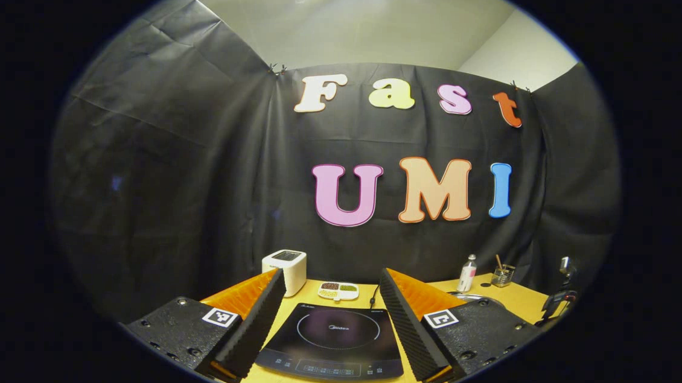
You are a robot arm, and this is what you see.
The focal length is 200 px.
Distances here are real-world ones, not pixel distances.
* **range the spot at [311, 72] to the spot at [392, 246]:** 1105 millimetres.
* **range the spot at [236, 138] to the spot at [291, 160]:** 267 millimetres.
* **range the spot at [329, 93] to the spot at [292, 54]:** 1690 millimetres.
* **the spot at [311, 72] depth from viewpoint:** 901 millimetres.
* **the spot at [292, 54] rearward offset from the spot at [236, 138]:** 1033 millimetres.
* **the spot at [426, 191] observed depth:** 706 millimetres.
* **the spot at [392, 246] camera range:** 739 millimetres.
